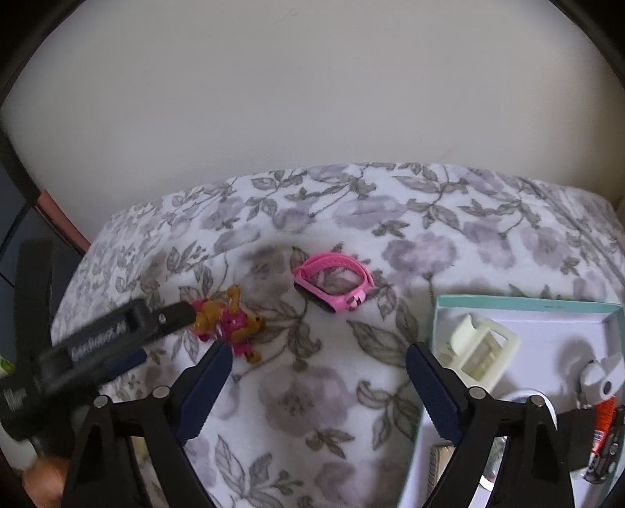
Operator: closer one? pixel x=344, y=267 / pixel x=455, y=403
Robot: pixel x=455, y=403
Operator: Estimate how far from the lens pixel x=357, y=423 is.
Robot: 0.146 m
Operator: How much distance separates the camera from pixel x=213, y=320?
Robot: 0.193 m
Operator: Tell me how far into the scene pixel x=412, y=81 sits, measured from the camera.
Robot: 0.202 m
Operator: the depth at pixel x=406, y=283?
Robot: 0.195 m
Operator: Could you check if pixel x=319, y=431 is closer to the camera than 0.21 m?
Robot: yes
